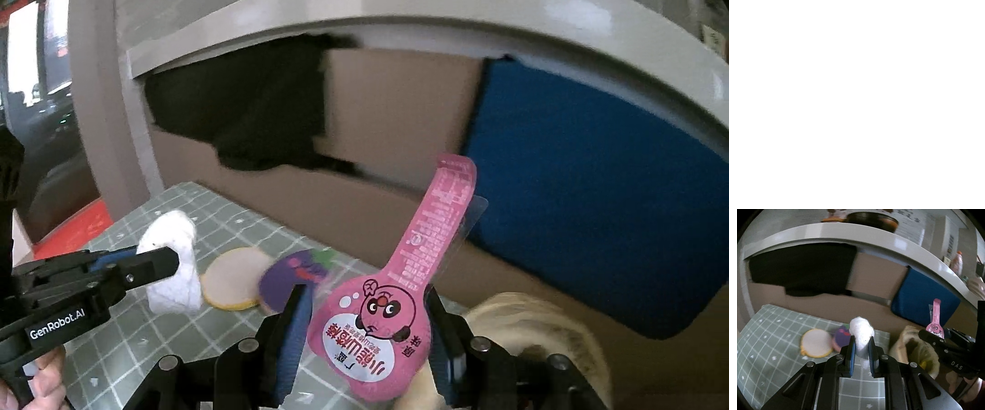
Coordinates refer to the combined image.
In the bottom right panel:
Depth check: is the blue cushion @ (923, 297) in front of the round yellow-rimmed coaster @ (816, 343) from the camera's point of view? no
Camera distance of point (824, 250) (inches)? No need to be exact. about 9 inches
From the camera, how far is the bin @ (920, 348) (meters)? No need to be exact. about 0.35 meters
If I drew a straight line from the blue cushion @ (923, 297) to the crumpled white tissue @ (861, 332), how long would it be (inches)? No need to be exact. about 12 inches
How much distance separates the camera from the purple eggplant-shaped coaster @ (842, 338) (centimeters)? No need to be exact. about 27 centimeters
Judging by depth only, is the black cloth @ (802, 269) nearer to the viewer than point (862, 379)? no
